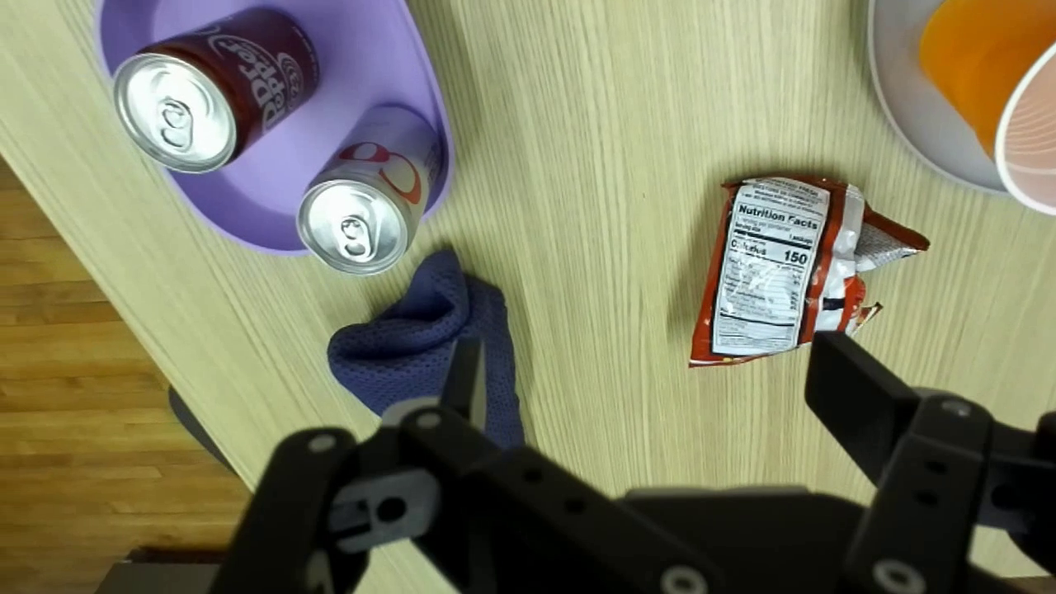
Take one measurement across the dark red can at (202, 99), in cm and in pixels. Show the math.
Actual size ~ 10.6 cm
Edge pixels: (126, 128), (316, 58)
Size in pixels = sqrt((316 - 126)**2 + (128 - 58)**2) = 202 px
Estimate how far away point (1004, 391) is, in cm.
45.3
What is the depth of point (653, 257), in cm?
41.3
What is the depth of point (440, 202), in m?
0.38
